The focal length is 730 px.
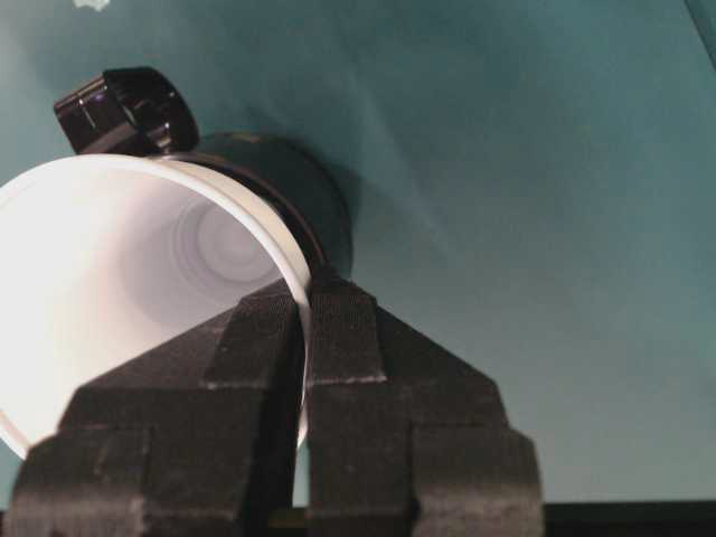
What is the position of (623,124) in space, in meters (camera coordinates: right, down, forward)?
(0.085, -0.049, 0.229)

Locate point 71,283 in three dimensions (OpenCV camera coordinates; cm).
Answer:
(-6.7, 0.1, 17.2)

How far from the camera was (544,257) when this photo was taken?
0.804ft

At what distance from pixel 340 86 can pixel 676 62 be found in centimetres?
10.3

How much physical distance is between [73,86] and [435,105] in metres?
0.12

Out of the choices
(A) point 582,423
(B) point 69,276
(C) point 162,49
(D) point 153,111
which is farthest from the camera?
(A) point 582,423

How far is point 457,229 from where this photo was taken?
244mm

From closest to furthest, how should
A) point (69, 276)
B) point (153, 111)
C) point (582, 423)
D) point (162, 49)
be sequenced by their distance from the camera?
point (69, 276), point (153, 111), point (162, 49), point (582, 423)

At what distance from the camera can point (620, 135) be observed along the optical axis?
9.05 inches

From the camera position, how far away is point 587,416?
26.5 cm

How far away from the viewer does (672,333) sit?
25.1 cm

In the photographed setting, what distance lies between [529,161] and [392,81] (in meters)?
0.05

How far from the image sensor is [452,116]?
0.23 meters

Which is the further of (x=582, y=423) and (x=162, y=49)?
(x=582, y=423)

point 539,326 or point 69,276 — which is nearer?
point 69,276

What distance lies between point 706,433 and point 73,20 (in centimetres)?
25.9

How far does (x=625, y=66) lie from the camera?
223mm

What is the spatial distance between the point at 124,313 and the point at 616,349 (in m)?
0.17

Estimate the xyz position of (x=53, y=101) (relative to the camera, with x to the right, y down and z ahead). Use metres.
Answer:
(-0.099, -0.059, 0.240)

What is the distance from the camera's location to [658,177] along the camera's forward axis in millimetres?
233

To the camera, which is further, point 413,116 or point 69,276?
point 413,116

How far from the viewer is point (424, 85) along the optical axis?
22.9 centimetres

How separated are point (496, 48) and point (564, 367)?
113 millimetres
